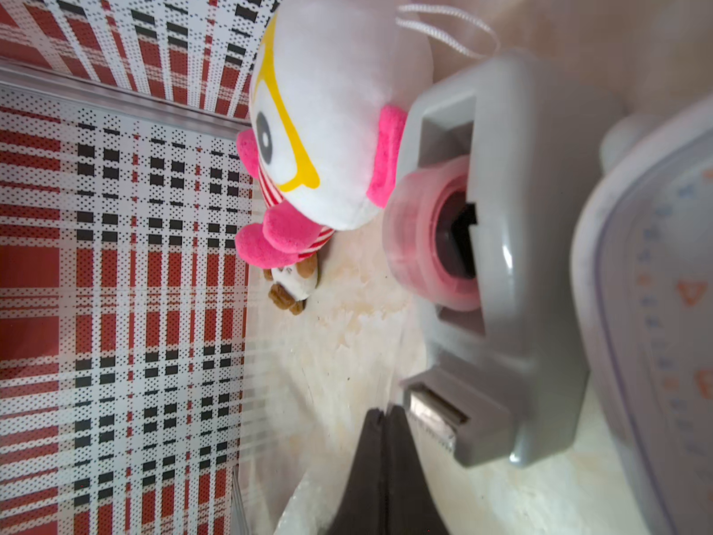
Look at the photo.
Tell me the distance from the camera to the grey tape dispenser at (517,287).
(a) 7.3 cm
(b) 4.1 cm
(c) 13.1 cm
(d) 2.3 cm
a

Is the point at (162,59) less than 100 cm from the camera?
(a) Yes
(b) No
a

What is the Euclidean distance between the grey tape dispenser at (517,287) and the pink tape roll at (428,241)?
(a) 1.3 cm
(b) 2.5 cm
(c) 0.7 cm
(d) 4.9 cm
b

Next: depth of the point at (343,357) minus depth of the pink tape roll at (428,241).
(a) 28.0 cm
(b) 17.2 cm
b

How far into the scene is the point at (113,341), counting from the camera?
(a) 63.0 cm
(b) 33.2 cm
a

